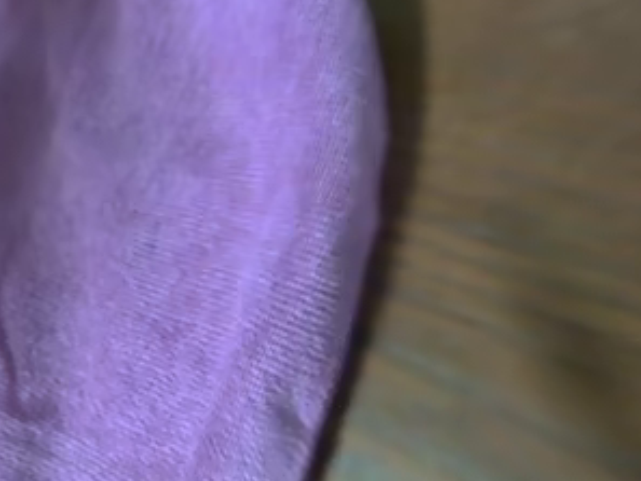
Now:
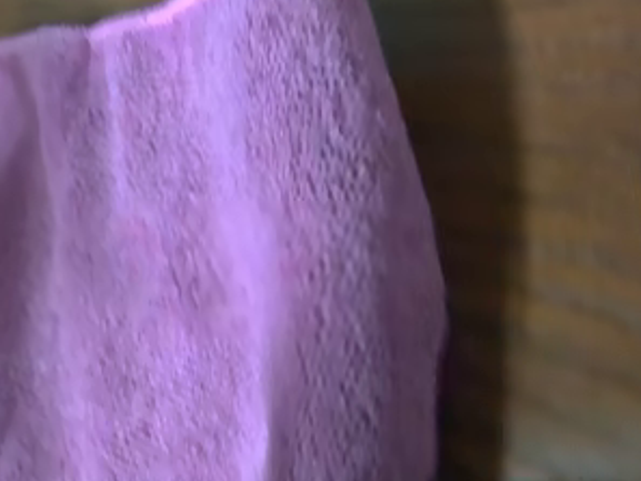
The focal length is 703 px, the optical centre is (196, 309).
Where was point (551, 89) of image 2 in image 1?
[448, 29]
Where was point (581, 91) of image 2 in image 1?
[464, 31]
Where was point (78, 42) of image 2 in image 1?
out of view
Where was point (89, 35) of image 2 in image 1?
out of view
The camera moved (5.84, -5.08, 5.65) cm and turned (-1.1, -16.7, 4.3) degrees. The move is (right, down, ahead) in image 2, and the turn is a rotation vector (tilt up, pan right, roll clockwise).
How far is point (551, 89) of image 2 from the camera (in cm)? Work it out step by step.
Same point in image 1: (448, 29)
Lens distortion: small
With the camera's turn undone = (448, 29) rotated by (1.1, 16.7, -4.3) degrees = (690, -65)
Parallax in y = -65 - 89 = -154 px
Pixels from centre = -65 - 309 = -374 px
Depth = (focal length · move down - pixels from centre · move ahead) / parallax = (703 · (-5.08) - (-374) · 5.65) / (-154) = (-3571.24 - (-2113.1)) / (-154) = -1458.14 / (-154) = 9.5 cm
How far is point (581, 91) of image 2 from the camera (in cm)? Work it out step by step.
Same point in image 1: (464, 31)
Lens distortion: small
With the camera's turn undone = (464, 31) rotated by (1.1, 16.7, -4.3) degrees = (712, -66)
Parallax in y = -66 - 91 = -157 px
Pixels from centre = -66 - 309 = -375 px
Depth = (focal length · move down - pixels from centre · move ahead) / parallax = (703 · (-5.08) - (-375) · 5.65) / (-157) = (-3571.24 - (-2118.75)) / (-157) = -1452.49 / (-157) = 9.3 cm
